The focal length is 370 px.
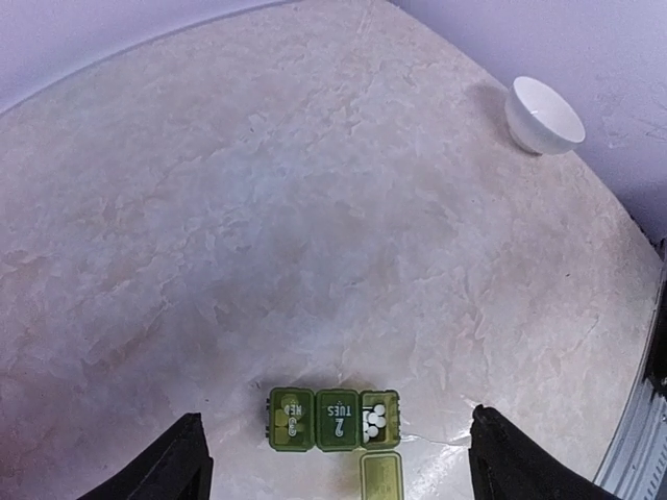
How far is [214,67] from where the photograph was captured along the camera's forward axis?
37.2 centimetres

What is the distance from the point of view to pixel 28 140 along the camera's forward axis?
275 mm

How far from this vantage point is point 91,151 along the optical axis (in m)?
0.287

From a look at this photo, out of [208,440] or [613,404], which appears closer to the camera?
[208,440]

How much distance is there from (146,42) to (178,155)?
8.36 inches

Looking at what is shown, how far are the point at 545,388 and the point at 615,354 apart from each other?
0.130 metres

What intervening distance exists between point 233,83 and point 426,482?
0.419 meters

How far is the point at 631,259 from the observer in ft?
1.326

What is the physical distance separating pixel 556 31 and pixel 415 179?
0.411 meters

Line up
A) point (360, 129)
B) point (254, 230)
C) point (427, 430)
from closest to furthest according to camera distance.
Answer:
point (427, 430) → point (254, 230) → point (360, 129)

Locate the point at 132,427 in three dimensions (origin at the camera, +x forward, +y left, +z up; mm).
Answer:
(202, 136, -119)

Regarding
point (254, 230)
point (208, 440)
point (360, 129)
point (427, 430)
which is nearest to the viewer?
point (208, 440)

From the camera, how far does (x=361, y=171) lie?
346 mm

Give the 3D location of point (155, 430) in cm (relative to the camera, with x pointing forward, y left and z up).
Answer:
(20.6, 11.9, -12.0)

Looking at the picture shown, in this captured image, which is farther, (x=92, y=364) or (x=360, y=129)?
(x=360, y=129)

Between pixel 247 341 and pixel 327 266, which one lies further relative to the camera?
pixel 327 266

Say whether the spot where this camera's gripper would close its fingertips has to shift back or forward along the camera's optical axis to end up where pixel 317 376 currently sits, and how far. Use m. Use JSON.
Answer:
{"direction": "forward", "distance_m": 0.156}

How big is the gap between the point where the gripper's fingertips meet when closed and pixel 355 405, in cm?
13.9

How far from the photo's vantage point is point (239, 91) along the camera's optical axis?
0.362 m

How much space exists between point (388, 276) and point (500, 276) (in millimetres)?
119

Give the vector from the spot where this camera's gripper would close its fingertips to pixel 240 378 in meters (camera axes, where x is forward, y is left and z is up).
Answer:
(0.143, 0.066, -0.037)

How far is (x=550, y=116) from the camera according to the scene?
0.424m

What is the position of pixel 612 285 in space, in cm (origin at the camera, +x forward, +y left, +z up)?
(36.8, -34.7, -4.4)

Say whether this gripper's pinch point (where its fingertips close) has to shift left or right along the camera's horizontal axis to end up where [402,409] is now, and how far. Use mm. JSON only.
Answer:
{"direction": "right", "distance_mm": 49}

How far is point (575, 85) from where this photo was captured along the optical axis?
480 millimetres

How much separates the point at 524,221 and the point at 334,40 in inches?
13.41

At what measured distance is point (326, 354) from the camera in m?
0.259
